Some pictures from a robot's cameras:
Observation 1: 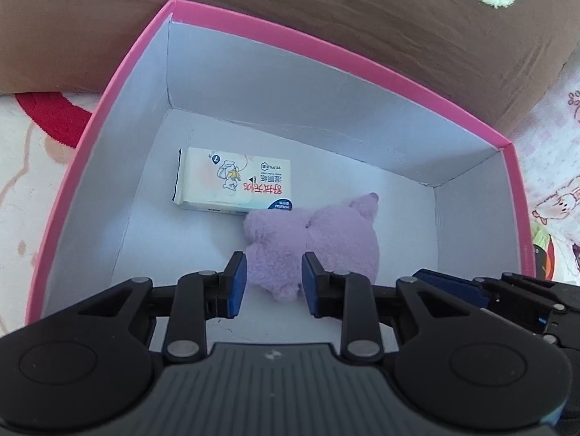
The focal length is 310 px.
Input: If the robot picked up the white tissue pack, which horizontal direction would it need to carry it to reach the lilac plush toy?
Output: Right.
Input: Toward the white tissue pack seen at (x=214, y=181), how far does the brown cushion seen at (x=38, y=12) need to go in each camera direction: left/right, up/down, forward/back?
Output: Right by 0.123 m, down by 0.117 m and forward by 0.067 m.
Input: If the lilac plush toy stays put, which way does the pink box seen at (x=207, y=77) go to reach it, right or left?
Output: Right.
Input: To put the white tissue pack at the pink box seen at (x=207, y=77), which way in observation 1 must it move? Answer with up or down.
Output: Up.
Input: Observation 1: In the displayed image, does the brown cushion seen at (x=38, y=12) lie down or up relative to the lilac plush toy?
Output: Up.
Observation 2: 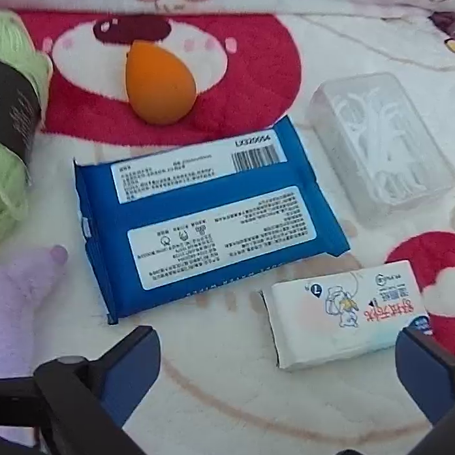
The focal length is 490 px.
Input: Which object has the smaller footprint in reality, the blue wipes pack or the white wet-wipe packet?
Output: The white wet-wipe packet.
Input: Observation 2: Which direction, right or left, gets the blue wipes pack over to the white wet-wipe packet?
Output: Right.
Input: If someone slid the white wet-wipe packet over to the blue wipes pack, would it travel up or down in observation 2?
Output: Up.
